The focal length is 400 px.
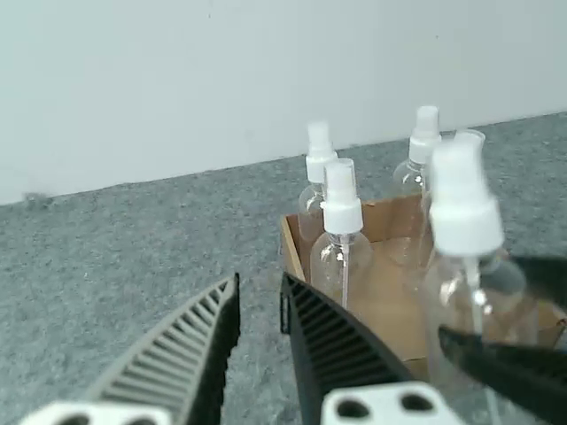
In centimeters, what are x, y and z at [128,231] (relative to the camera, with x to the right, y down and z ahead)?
(-18.0, 1.8, 46.5)

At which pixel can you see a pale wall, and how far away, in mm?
[177,80], 492 mm

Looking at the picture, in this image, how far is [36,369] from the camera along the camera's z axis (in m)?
0.32

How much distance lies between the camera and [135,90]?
48.9 cm

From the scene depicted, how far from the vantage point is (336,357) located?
90 millimetres

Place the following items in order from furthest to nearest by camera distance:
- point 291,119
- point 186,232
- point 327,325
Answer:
point 291,119 > point 186,232 > point 327,325

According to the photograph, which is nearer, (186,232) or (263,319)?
(263,319)

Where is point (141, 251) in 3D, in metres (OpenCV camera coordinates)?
(-0.154, 0.038, 0.436)

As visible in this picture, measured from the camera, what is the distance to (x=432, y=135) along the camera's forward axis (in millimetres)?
320

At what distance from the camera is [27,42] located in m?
0.43

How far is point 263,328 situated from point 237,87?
1.036ft

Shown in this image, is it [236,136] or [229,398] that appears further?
[236,136]

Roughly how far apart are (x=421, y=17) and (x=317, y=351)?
523 millimetres

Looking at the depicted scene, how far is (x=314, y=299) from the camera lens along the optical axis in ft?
0.37

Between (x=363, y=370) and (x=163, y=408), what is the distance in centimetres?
4.1

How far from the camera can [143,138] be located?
526 millimetres

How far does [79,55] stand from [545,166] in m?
0.57

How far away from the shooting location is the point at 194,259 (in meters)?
0.42
